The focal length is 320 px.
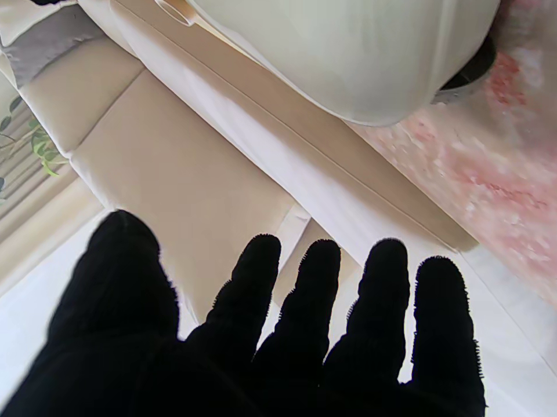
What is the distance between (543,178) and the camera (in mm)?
263

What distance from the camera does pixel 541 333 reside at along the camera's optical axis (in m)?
0.424

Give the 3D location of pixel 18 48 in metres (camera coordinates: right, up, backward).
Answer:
(-0.571, 0.352, -0.652)

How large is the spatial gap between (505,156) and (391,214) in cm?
20.0

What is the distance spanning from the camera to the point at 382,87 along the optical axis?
0.169 meters

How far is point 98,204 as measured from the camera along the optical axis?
0.535m

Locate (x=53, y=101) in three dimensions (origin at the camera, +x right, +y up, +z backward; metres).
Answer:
(-0.443, 0.211, -0.592)

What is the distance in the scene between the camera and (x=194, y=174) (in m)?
0.467

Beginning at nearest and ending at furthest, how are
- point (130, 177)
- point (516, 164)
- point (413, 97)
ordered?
point (413, 97), point (516, 164), point (130, 177)

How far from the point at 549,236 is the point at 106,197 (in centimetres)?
54.5

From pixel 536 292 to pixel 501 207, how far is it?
157mm

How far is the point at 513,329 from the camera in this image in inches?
17.08

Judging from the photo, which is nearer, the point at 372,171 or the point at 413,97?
the point at 413,97

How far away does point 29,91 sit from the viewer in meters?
0.609

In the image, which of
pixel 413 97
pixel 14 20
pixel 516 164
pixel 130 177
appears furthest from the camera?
pixel 14 20

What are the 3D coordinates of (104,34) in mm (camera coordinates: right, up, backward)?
(-343, 342, -600)

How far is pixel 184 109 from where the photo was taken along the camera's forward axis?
52.6 centimetres

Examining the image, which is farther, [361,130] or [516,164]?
[361,130]

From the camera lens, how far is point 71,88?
586 millimetres

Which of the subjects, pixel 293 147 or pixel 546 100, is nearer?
pixel 546 100

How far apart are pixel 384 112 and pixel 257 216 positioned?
0.936 feet

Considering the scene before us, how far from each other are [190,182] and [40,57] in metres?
0.500

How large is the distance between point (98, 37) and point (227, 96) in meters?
0.299
